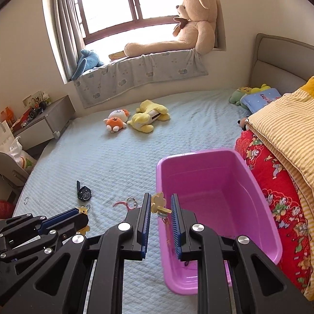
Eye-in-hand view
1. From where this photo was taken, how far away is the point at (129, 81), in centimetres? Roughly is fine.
113 cm
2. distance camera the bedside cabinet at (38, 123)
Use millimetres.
845 mm
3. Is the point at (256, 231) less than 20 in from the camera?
yes
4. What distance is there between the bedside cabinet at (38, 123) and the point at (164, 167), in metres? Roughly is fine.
1.05 m
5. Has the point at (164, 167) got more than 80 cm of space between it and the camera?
no
